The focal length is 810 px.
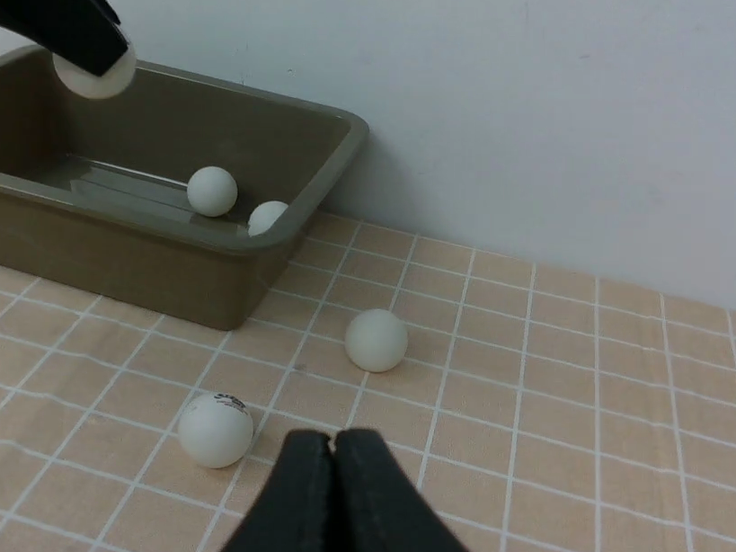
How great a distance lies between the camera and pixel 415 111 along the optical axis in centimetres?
63.4

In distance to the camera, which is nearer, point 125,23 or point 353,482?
point 353,482

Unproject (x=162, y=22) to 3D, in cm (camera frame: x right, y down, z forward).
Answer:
(-16.6, -20.4, 64.9)

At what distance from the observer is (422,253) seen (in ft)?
2.166

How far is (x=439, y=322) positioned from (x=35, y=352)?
274mm

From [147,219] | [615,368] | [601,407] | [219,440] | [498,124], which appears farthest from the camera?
[498,124]

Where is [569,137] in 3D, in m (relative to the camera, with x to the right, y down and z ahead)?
(0.147, -0.102, 0.613)

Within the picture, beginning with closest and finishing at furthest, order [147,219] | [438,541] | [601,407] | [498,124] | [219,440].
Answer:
[438,541] < [219,440] < [147,219] < [601,407] < [498,124]

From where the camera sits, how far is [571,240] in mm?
658

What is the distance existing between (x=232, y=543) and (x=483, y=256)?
598 millimetres

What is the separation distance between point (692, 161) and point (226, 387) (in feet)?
1.196

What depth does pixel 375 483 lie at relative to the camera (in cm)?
9.7

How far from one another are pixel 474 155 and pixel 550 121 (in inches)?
2.45

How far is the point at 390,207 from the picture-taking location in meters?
0.686

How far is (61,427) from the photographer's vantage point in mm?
448

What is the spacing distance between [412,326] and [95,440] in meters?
0.233

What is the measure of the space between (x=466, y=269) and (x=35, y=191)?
0.329 meters

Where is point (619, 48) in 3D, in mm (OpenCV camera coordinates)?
(170, -154, 570)

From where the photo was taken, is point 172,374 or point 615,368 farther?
point 615,368

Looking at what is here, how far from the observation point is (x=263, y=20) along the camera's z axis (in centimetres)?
62.5

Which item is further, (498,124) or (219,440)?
(498,124)

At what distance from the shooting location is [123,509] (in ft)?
1.344

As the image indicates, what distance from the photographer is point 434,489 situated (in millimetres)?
453
